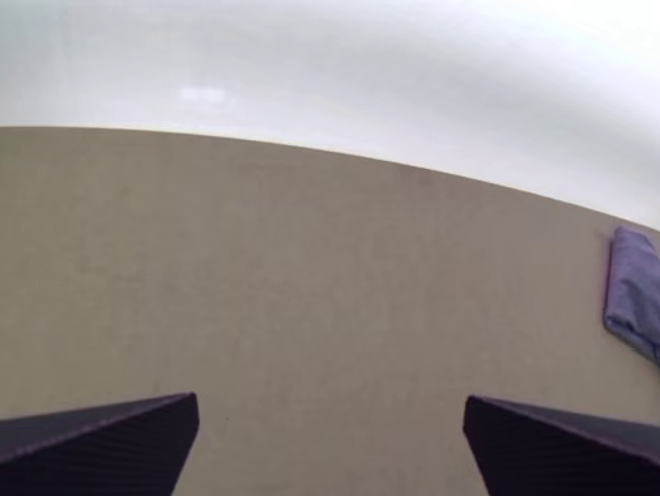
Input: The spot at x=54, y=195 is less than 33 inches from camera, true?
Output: yes
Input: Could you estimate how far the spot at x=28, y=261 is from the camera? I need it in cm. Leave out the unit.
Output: 31.4
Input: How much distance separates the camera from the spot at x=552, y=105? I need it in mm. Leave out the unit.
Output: 488
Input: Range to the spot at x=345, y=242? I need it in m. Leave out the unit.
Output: 0.417
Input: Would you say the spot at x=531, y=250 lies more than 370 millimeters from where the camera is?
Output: yes
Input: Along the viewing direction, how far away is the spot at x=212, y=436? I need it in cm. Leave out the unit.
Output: 31.6
